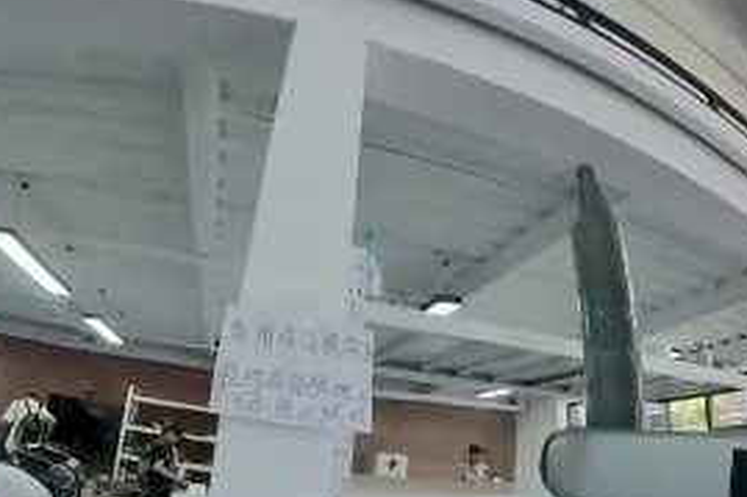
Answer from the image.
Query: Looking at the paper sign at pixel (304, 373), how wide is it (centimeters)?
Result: 20
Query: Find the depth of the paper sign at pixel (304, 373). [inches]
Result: 30
